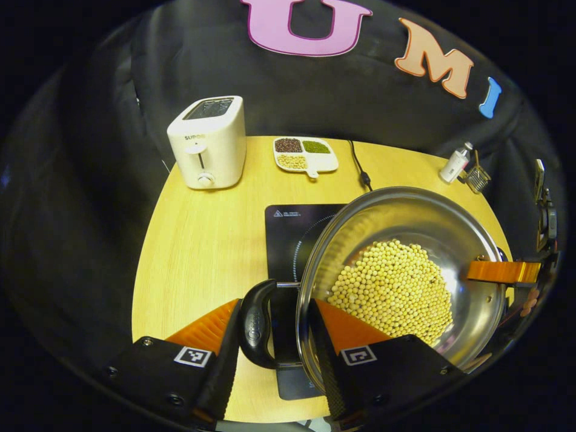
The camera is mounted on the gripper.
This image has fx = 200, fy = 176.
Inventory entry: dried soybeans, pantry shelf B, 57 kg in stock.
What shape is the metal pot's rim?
Round
Guess how far pixel (231, 263) is from the lens. Roughly is fine.
27 cm
What's the camera depth reading for pixel (140, 111)? Roughly is fine.
34 cm
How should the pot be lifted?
Grip it firmly by the handles and keep it level so the contents don't spill.
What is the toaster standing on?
A light wooden tabletop
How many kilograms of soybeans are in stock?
There are 57 kg of dried soybeans in stock.
pixel (168, 91) or pixel (261, 308) nearer to camera
Pixel (261, 308)
Which object, the pot at (403, 282) or the cooktop at (291, 230), has more distance to the camera?
The cooktop
